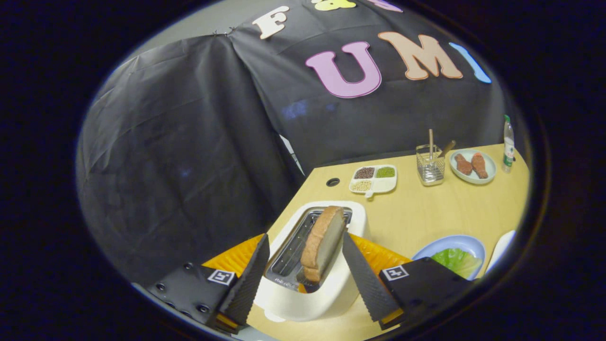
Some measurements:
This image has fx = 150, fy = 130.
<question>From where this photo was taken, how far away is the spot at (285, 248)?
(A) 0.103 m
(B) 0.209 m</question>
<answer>(B)</answer>
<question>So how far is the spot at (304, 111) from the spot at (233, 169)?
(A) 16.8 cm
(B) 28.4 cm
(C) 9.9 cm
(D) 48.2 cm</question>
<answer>(D)</answer>
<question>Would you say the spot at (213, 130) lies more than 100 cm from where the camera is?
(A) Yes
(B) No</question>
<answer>(B)</answer>
